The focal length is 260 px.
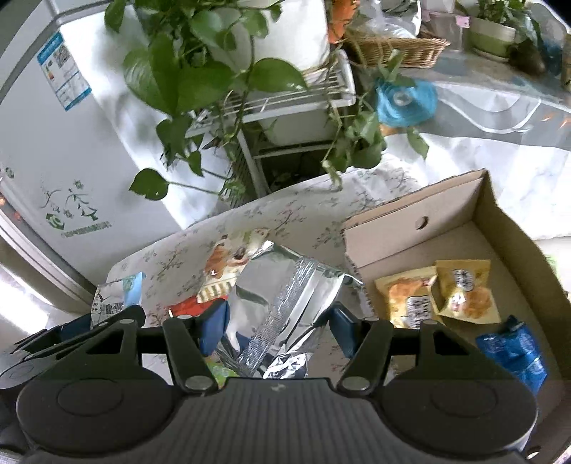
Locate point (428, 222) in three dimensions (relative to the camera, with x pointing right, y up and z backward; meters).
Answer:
(0.165, 0.023, -0.257)

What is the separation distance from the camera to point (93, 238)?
1.583ft

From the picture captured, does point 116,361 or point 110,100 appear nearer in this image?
point 116,361

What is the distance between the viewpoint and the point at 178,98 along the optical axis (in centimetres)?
21.4

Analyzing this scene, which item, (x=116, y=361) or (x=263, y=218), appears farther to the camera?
(x=263, y=218)

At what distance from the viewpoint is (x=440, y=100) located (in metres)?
0.31

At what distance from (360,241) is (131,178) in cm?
32.5

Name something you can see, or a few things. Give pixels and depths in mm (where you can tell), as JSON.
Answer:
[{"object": "cardboard box", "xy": [482, 211], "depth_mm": 248}, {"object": "wire plant stand", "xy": [286, 104]}, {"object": "silver foil bag", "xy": [286, 303], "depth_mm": 128}, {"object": "blue wrapper", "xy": [514, 352]}, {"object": "pale bready-looking packet", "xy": [228, 255], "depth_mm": 295}]

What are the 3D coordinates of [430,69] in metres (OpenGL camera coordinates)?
(0.267, 0.304, -0.330)

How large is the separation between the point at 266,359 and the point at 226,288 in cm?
15.9

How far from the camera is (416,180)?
373mm

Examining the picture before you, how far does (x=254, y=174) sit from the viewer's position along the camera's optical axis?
2.072ft

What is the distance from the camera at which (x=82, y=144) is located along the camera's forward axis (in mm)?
290

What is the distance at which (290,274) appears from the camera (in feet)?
0.44

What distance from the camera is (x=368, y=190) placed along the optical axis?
15.15 inches

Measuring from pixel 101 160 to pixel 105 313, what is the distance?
251mm

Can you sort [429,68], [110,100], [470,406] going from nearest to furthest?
[470,406], [110,100], [429,68]

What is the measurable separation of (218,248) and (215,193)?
0.23m
